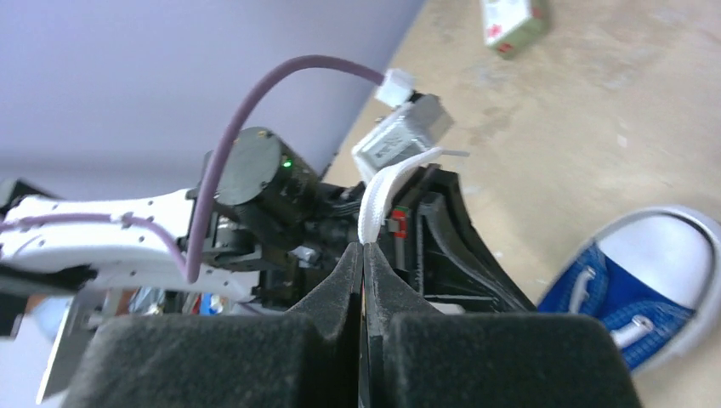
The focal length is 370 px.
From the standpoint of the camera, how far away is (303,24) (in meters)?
0.62

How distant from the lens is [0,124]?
0.58m

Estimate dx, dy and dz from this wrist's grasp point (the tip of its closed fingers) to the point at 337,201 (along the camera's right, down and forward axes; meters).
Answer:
(-0.020, -0.021, 0.125)

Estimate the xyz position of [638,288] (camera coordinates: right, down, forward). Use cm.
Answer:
(18.0, 5.2, 24.2)

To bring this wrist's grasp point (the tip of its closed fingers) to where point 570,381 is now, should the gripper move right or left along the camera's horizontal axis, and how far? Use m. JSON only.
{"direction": "right", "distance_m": 0.019}

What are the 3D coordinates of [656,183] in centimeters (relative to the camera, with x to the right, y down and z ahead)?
(22.6, -2.1, 28.5)

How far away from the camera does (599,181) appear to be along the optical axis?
32.0 centimetres

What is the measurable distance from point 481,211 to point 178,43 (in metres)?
0.53

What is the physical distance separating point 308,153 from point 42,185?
1.600 feet

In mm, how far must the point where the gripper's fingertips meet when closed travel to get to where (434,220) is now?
90

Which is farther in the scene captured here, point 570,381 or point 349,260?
point 349,260

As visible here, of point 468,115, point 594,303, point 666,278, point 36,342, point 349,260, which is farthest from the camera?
point 36,342

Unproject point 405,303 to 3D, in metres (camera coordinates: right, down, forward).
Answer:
(0.009, 0.021, 0.084)

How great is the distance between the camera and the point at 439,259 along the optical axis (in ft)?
0.81

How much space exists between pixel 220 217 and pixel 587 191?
314 mm

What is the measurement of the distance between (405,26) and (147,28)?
423 millimetres

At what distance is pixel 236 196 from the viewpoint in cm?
22.6

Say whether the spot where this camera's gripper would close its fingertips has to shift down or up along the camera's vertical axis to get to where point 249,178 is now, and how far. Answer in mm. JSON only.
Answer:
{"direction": "up", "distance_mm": 35}

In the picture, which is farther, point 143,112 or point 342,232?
point 143,112

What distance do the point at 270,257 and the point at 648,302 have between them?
0.27 m

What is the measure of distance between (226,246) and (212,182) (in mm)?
73

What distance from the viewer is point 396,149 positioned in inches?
8.13

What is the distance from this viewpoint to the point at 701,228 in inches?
8.97

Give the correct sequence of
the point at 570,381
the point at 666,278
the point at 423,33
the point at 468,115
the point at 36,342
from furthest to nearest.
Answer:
the point at 36,342 → the point at 423,33 → the point at 468,115 → the point at 666,278 → the point at 570,381

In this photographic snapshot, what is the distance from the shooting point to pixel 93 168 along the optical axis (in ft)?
2.20

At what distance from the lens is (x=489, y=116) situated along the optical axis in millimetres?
438

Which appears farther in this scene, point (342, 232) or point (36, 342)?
point (36, 342)
